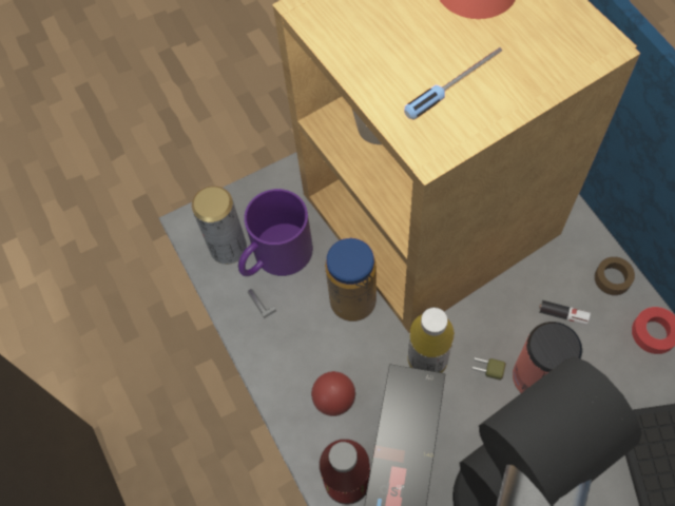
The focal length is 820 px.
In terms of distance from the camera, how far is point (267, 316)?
1114 mm

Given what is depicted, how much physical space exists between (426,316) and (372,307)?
15.0 centimetres

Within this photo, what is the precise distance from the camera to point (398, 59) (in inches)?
32.00

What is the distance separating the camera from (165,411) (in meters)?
1.728

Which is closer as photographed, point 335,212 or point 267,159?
point 335,212

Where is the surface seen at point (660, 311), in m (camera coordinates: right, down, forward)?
(0.432, 0.078, 1.076)

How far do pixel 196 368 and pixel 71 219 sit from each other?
0.494 metres

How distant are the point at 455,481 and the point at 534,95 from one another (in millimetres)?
485

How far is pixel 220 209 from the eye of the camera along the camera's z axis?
1.042m

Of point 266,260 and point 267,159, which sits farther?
point 267,159

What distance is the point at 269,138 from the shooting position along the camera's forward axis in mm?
2022

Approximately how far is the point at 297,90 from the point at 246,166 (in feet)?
3.422

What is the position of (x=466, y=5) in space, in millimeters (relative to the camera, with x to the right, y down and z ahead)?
(130, -249, 818)

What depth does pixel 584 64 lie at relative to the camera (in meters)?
0.800

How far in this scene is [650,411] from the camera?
102.3 centimetres

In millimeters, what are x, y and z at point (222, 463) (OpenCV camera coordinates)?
(-236, 430, 1675)

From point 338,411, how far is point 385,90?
1.385 ft

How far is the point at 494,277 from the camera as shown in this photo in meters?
1.124

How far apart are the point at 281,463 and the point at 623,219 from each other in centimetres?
82.7

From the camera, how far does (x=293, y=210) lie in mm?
1131
